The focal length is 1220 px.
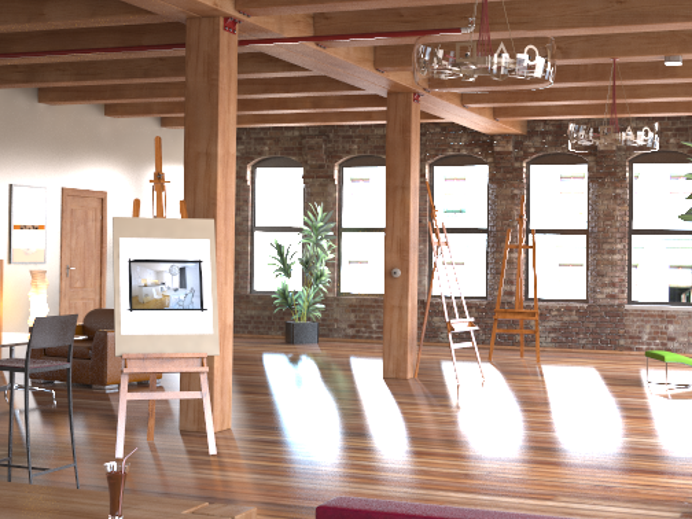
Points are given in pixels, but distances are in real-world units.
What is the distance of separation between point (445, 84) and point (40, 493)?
159 inches

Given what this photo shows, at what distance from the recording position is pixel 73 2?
9442 mm

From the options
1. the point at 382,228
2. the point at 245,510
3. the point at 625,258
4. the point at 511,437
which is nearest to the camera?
the point at 245,510

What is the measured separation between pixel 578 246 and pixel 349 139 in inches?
151

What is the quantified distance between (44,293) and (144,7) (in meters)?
5.98

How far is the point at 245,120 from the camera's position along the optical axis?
56.0ft

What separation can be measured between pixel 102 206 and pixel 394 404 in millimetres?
6785

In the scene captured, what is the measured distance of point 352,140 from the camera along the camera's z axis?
60.6 ft

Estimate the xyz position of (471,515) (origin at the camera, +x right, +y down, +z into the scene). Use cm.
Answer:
(36, 74, 351)

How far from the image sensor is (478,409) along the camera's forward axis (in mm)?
10600

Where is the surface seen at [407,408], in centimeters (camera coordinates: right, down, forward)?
(53, 130, 1061)

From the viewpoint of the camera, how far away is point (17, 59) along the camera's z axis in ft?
37.7

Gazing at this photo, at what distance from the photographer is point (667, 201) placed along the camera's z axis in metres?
16.9

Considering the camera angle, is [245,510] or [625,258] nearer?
[245,510]

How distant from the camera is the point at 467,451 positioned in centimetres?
836

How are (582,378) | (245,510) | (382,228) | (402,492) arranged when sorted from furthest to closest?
1. (382,228)
2. (582,378)
3. (402,492)
4. (245,510)

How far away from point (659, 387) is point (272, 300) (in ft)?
25.5

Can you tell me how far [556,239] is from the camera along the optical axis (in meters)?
17.5

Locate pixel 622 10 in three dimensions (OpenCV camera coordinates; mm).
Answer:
(2127, -1916, 9320)

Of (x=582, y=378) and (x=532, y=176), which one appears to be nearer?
(x=582, y=378)

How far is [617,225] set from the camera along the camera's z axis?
55.9ft

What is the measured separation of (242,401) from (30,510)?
723 cm

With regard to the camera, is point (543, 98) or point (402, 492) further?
point (543, 98)
